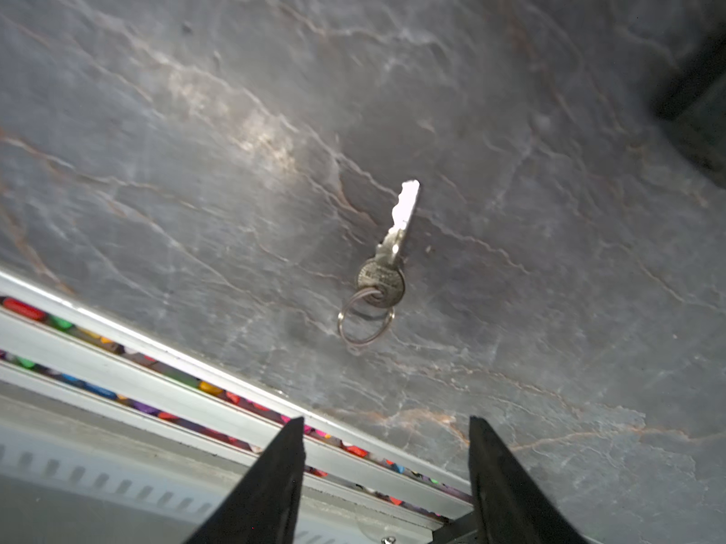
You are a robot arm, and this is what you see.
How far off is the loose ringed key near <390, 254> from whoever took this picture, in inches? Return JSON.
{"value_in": 3.7}
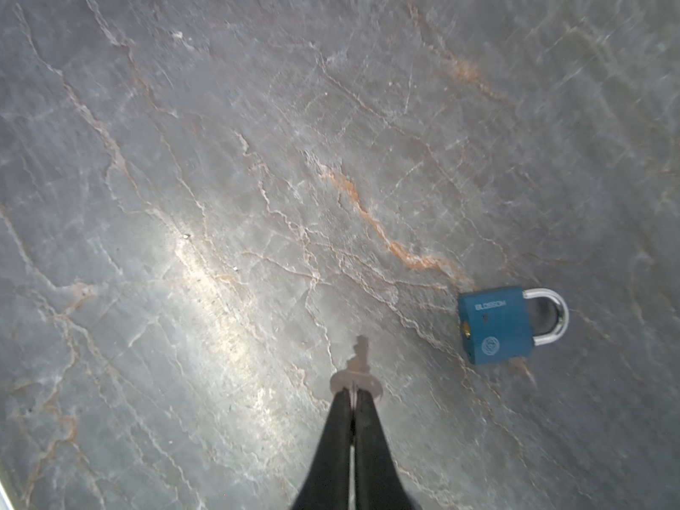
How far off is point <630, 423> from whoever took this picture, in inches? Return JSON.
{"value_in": 7.0}
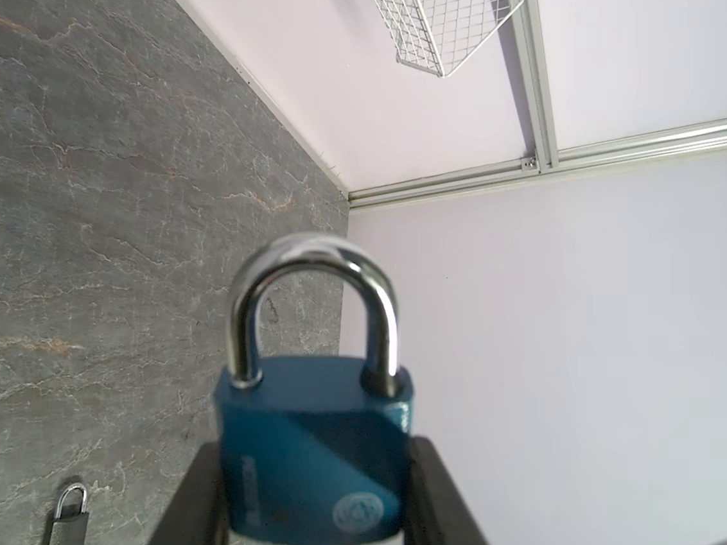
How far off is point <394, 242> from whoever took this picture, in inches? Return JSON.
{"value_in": 36.2}
